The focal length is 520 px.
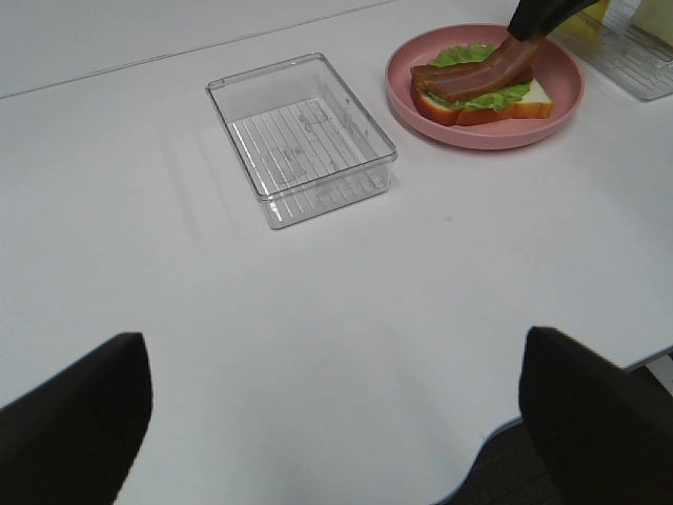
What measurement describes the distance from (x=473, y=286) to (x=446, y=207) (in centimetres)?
9.0

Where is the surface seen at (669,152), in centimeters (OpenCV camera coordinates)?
(33.1, -7.6, 51.8)

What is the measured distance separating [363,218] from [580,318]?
0.196 metres

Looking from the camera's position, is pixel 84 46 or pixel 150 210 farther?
pixel 84 46

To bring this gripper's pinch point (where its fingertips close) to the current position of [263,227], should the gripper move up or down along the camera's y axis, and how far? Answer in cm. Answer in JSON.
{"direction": "up", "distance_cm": 3.3}

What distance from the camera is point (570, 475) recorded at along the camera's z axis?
0.331 ft

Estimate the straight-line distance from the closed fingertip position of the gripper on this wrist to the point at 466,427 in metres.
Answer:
0.266

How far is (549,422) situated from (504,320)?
30.8 cm

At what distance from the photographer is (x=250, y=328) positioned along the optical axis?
1.337ft

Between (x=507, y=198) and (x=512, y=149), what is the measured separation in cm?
7.1

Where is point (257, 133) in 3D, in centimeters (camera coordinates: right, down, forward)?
(-8.5, -10.5, 56.7)

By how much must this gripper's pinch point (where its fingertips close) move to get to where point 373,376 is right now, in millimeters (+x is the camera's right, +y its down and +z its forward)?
(29, 75, 256)

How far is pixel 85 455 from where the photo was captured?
0.301ft

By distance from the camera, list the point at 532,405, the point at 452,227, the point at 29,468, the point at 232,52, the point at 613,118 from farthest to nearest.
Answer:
1. the point at 232,52
2. the point at 613,118
3. the point at 452,227
4. the point at 532,405
5. the point at 29,468

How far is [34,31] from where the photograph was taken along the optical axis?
735 mm

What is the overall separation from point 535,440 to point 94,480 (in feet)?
0.294

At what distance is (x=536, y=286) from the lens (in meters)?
0.421

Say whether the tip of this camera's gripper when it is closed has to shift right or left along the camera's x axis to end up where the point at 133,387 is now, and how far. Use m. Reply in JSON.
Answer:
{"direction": "left", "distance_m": 0.042}

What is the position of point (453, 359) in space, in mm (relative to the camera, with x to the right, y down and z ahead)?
(88, 96, 383)

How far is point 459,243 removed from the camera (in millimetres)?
454

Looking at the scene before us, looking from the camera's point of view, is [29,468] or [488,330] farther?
[488,330]

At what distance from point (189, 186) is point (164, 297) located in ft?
0.427

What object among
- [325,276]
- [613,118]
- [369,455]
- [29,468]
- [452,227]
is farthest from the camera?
[613,118]

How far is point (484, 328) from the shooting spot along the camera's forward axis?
15.69 inches

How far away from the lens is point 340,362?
1.264 feet

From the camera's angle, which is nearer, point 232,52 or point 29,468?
point 29,468

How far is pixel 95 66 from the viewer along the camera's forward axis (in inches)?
26.25
